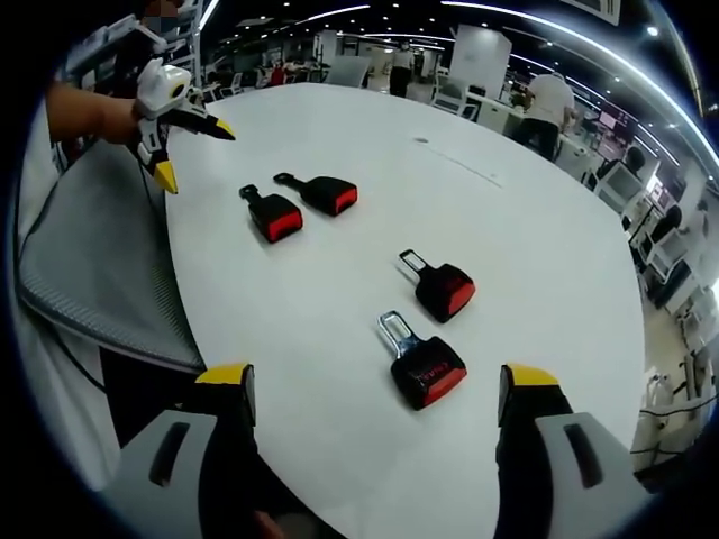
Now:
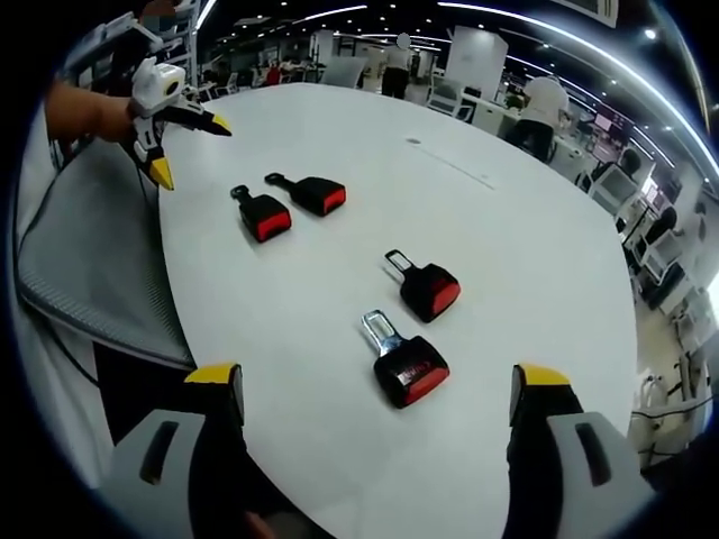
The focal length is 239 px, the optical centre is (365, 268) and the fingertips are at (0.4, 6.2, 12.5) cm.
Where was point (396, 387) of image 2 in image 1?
[414, 388]
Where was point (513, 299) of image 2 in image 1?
[525, 298]
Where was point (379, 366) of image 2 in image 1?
[396, 368]
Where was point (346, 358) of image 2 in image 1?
[362, 360]
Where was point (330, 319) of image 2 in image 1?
[345, 320]
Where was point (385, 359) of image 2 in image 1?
[403, 361]
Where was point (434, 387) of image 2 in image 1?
[451, 388]
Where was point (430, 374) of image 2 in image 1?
[448, 375]
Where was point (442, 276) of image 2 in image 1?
[457, 276]
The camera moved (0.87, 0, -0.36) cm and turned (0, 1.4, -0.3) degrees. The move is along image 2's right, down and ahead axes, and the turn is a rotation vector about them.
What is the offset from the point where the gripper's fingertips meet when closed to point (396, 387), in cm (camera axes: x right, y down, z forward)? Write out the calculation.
Same point in image 1: (414, 388)
Lens distortion: too large to triangulate
Estimated depth ≈ 16.9 cm
Right of the camera ≈ 2.4 cm
Down from the camera ≈ 9.3 cm
From the fingertips = (right, down, depth) - fingertips = (2.4, 9.3, 16.9) - (0.4, 6.2, 12.5) = (2.0, 3.1, 4.4) cm
Between the fingers? no
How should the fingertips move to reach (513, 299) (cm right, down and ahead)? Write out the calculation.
Same point in image 1: (525, 298)
Lens distortion: too large to triangulate
Estimated depth ≈ 27.5 cm
Right of the camera ≈ 20.0 cm
Down from the camera ≈ 4.1 cm
From the fingertips = (right, down, depth) - fingertips = (20.0, 4.1, 27.5) - (0.4, 6.2, 12.5) = (19.6, -2.1, 15.0) cm
Between the fingers? no
